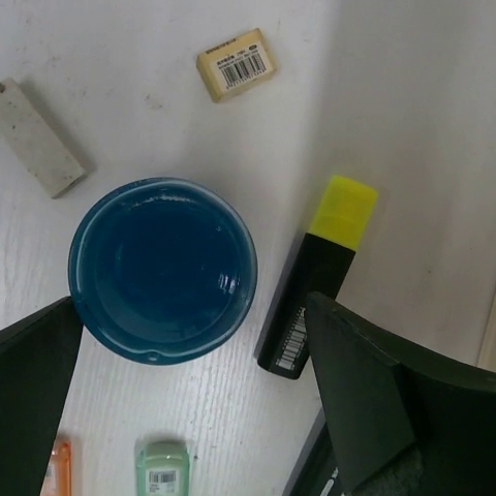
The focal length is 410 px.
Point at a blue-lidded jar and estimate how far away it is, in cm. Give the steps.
Location: (162, 260)
Edge pixels: (68, 271), (256, 271)
Size in the image = 256 - 68 = 188 px
Real size ≈ 6.4 cm
Depth = focal length × real size / size in the image = 410 × 6.4 / 188 = 14.0 cm
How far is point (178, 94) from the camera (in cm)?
20.0
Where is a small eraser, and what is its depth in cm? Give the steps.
Location: (4, 105)
Edge pixels: (14, 151), (47, 125)
Size in the image = √((47 - 14)² + (151 - 125)²) = 42 px
Real size ≈ 1.9 cm
Depth = focal length × real size / size in the image = 410 × 1.9 / 42 = 18.5 cm
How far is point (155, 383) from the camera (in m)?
0.211
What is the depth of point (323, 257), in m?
0.200
